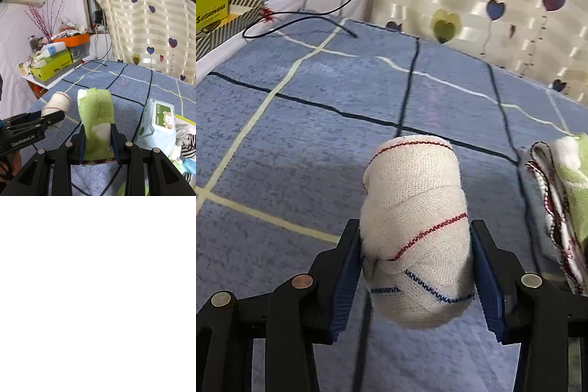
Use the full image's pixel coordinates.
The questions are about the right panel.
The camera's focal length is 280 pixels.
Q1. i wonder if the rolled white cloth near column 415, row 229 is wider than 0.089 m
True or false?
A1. False.

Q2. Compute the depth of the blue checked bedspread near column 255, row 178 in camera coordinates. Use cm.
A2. About 23.0 cm.

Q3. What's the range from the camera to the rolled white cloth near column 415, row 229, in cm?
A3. About 9.5 cm.

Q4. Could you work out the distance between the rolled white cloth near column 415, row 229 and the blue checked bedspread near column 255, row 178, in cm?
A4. About 19.8 cm.

